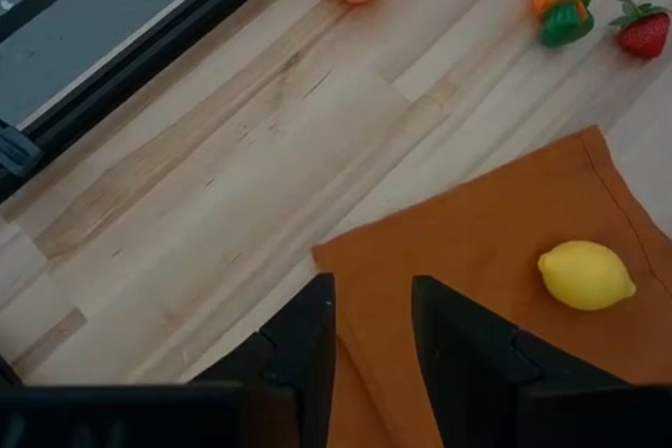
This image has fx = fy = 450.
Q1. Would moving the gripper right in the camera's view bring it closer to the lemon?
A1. yes

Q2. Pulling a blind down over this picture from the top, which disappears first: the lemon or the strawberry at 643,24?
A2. the strawberry

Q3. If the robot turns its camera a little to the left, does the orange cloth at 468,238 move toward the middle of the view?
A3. no

